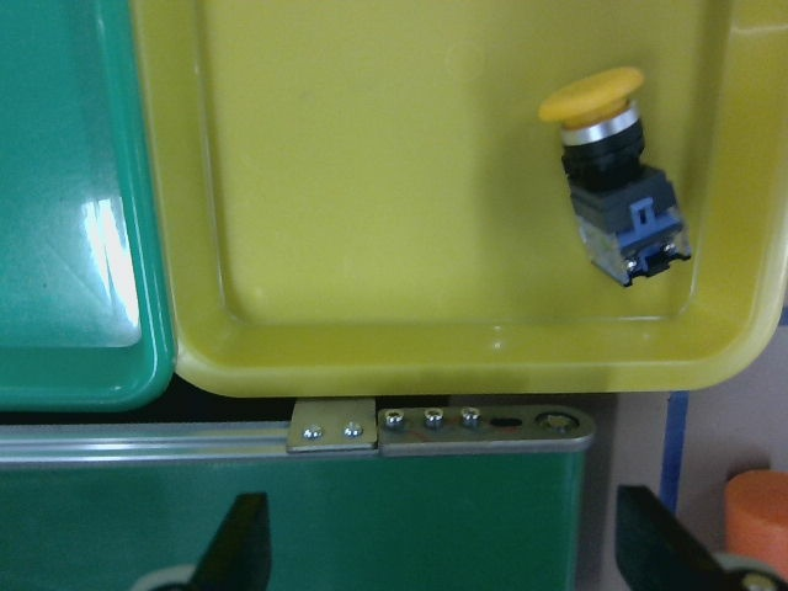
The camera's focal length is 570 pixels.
In the left-right direction, the yellow-capped button at pixel (608, 174) is displaced from the claw by 6.8 cm to the right.
Pointing the TCP at the yellow-capped button at pixel (608, 174) means moving it in the image up.
